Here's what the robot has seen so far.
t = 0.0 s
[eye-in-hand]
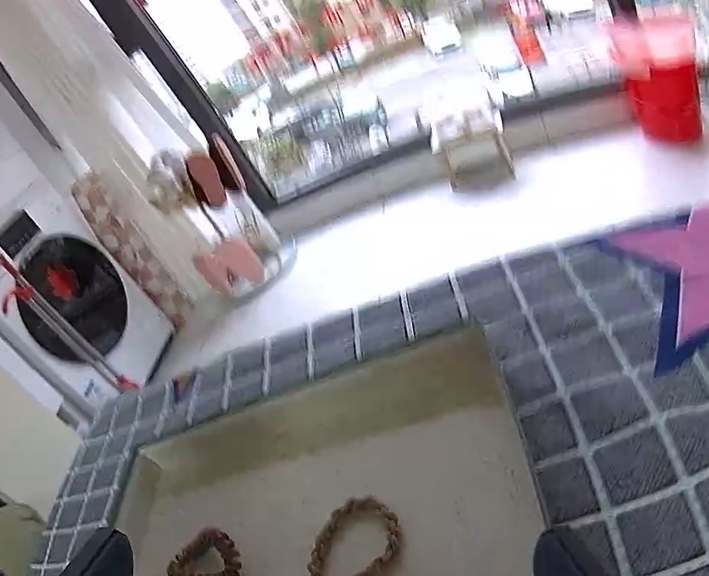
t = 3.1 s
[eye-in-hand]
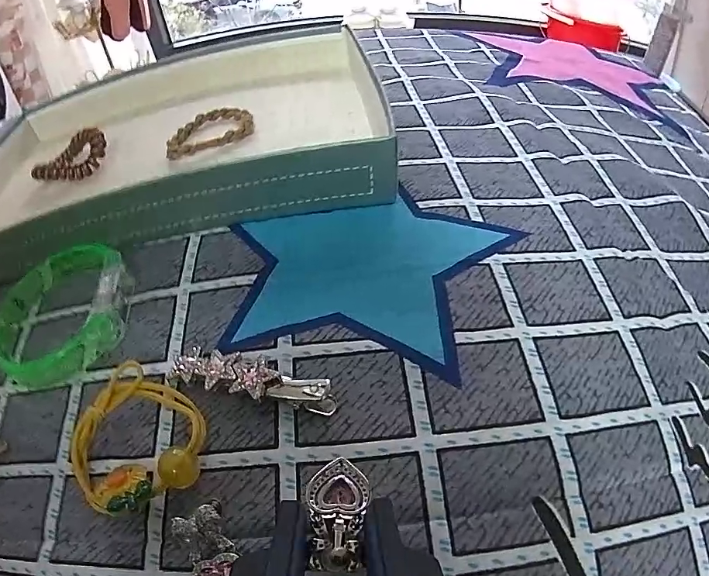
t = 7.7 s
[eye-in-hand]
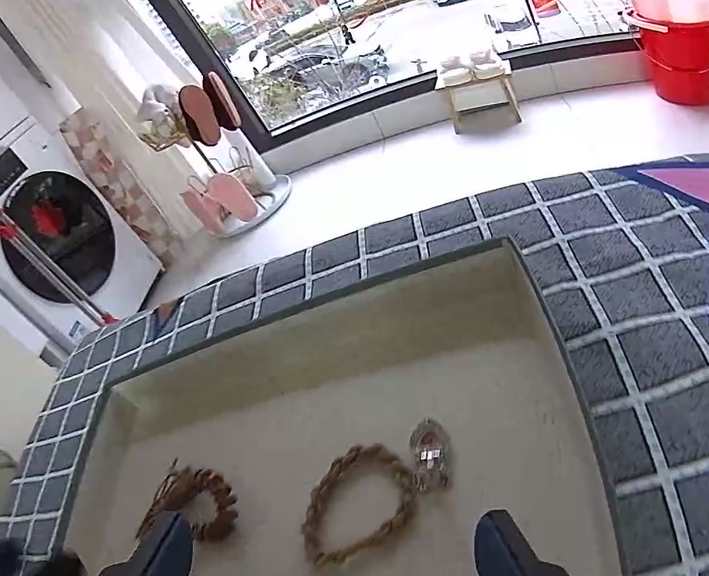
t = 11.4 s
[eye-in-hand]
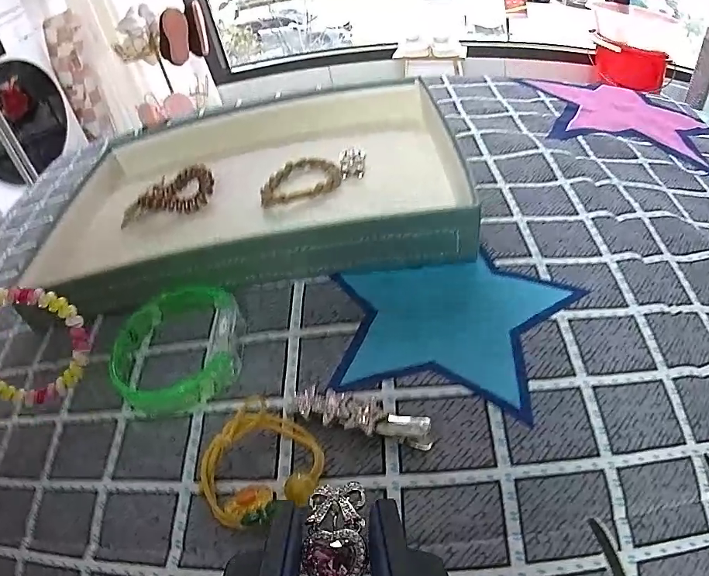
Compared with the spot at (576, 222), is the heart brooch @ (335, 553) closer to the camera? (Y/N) Y
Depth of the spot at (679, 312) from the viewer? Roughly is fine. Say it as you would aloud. eight inches
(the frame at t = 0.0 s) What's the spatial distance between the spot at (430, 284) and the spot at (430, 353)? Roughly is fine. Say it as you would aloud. four inches
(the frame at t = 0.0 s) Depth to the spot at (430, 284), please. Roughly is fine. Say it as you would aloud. fifteen inches
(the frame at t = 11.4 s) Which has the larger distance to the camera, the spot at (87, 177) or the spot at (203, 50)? the spot at (203, 50)
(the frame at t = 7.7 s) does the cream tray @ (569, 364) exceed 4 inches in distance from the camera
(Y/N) Y
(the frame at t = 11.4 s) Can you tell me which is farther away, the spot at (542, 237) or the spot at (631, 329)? the spot at (542, 237)
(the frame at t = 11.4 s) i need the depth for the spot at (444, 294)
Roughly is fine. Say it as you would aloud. nine inches
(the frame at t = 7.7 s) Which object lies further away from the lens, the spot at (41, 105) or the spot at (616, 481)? the spot at (41, 105)
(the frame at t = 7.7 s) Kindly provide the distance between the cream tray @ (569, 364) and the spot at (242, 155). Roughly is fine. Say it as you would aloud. seventy-three inches
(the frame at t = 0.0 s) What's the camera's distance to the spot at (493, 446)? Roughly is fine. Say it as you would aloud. ten inches
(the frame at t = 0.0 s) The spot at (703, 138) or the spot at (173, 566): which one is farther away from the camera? the spot at (703, 138)
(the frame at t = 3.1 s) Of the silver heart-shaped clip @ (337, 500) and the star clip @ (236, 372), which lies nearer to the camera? the silver heart-shaped clip
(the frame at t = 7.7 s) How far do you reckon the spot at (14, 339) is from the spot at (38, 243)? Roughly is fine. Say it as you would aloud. twenty-two inches
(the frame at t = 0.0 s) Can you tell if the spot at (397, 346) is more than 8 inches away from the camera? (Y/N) Y
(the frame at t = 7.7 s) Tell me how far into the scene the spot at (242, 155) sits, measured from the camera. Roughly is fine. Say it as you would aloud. seventy-three inches
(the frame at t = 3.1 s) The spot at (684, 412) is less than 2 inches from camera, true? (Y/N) N
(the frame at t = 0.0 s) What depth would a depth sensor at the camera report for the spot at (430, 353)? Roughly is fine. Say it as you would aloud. eleven inches
